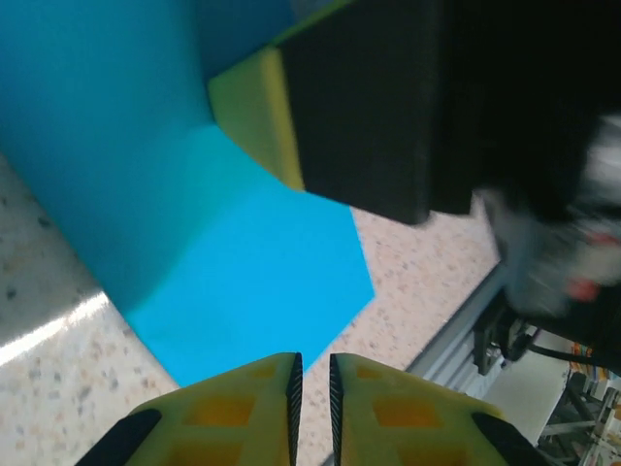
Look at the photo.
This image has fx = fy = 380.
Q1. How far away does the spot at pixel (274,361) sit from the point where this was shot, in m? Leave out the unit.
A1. 0.082

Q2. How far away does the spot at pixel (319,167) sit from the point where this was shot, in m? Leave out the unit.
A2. 0.092

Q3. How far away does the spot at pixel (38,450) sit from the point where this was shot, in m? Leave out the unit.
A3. 0.106

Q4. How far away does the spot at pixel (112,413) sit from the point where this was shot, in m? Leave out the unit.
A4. 0.118

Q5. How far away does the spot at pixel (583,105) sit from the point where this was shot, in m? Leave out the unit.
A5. 0.061

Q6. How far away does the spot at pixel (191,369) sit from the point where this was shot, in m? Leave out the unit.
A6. 0.133

